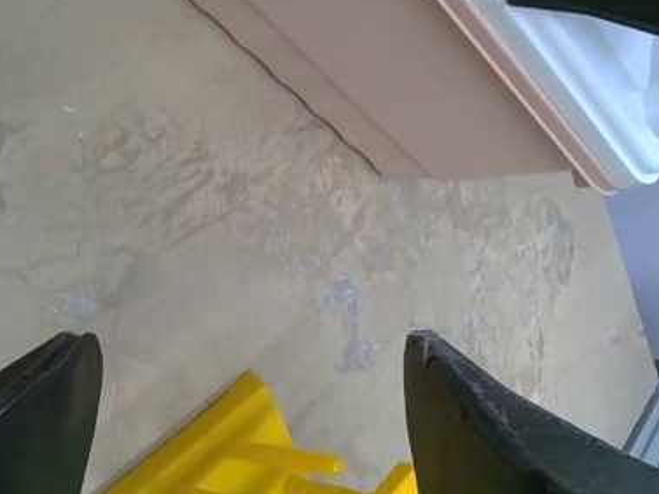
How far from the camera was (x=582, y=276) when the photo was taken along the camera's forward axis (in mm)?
639

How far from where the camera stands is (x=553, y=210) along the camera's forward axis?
0.613 m

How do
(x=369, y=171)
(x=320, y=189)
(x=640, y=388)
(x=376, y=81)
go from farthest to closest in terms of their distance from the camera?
(x=640, y=388) > (x=369, y=171) > (x=320, y=189) > (x=376, y=81)

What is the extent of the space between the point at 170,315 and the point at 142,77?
11.1 cm

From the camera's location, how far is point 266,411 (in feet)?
1.189

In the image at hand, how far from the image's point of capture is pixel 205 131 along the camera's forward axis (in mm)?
367

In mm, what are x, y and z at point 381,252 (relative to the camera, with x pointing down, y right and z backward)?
(3, 31, -456)

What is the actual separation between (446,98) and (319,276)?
0.124 meters

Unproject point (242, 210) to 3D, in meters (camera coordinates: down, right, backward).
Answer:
(-0.019, -0.045, -0.380)

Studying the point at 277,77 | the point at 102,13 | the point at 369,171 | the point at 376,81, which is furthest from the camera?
the point at 369,171

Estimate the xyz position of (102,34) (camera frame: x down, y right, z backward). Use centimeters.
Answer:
(-9.6, -10.2, -32.9)

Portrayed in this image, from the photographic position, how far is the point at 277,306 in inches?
15.41

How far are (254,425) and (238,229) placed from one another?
3.77 inches

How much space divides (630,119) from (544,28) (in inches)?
2.88

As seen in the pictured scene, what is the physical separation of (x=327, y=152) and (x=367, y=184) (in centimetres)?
3.6

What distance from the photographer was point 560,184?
627 millimetres

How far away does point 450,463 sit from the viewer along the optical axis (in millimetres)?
111

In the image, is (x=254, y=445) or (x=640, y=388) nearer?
(x=254, y=445)

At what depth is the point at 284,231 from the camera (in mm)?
400

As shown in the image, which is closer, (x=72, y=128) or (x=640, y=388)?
(x=72, y=128)

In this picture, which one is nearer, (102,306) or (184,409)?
(102,306)

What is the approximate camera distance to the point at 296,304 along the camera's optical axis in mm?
401

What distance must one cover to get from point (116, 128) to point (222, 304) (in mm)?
99
